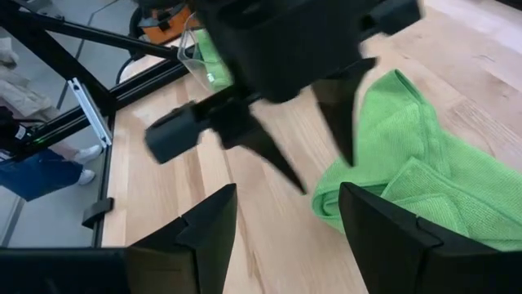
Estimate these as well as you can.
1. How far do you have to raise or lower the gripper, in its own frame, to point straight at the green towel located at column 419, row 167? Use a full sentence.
The up/down move of the end effector in its own frame that lines it up with the green towel located at column 419, row 167 is 2.4 in down.
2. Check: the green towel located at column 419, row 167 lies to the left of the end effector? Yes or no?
No
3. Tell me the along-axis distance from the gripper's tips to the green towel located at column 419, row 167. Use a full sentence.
The forward distance from the fingertips along the tool axis to the green towel located at column 419, row 167 is 6.2 in.
